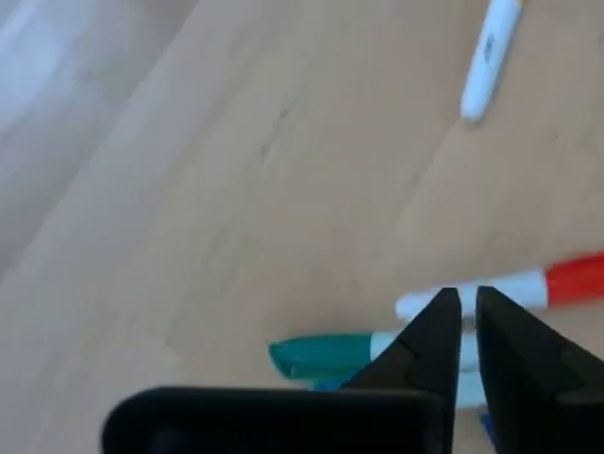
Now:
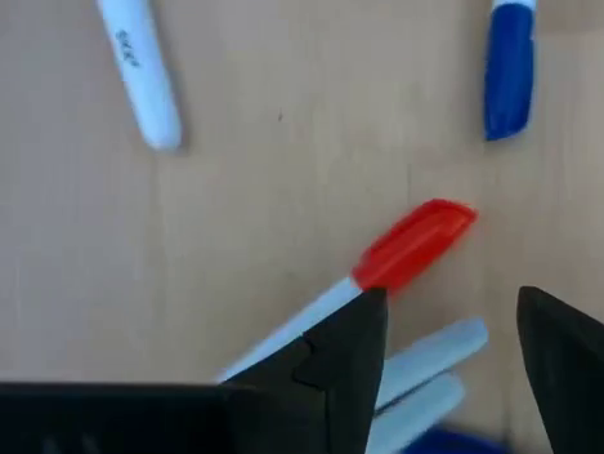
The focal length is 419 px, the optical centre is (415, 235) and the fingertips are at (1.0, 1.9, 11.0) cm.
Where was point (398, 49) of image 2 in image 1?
out of view
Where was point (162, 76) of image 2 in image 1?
[494, 75]
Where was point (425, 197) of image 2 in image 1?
out of view
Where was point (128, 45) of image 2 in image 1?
[489, 46]
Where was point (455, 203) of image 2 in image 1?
out of view
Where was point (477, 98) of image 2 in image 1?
out of view
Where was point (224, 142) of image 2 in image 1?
[505, 135]
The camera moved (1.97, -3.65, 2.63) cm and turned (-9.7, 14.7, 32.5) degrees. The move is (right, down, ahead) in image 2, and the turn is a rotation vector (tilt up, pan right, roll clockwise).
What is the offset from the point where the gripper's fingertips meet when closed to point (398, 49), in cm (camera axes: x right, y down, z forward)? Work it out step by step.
Same point in image 1: out of view, so can't triangulate
Depth by eye ≈ 12.6 cm
Right of the camera = (x − centre x) × depth ÷ focal length = (398 − 415) × 12.6 ÷ 419 = -0.5 cm
Down from the camera = (y − centre y) × depth ÷ focal length = (49 − 235) × 12.6 ÷ 419 = -5.6 cm
Offset = (right, down, depth) − fingertips = (-0.5, -5.6, 12.6) − (1.0, 1.9, 11.0) = (-1.5, -7.5, 1.6) cm
Between the fingers? no
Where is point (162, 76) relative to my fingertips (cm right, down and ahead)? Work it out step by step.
Same point in image 1: (494, 75)
Lens distortion: small
Corrected for the turn = (494, 75) rotated by (9.7, -14.7, -32.5) degrees = (264, -1)
Disparity in x = 264 − 162 = 102 px
Pixels from centre = 264 − 415 = -151 px
Depth = (focal length × move right − pixels from centre × move ahead) ÷ disparity = (419 × 1.97 − (-151) × 2.63) ÷ 102 = (825.43 − (-397.13)) ÷ 102 = 1222.56 ÷ 102 = 12.0 cm
Right of the camera ≈ -7.4 cm
Down from the camera ≈ -4.6 cm
Offset = (right, down, depth) − fingertips = (-7.4, -4.6, 12.0) − (1.0, 1.9, 11.0) = (-8.4, -6.5, 1.0) cm
Between the fingers? no
